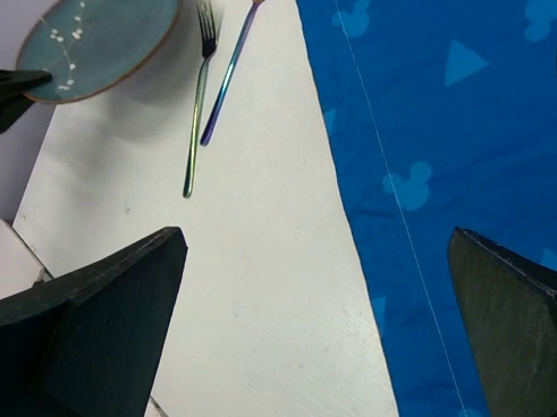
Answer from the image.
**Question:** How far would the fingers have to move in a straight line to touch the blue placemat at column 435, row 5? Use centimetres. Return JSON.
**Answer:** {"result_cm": 24.7}

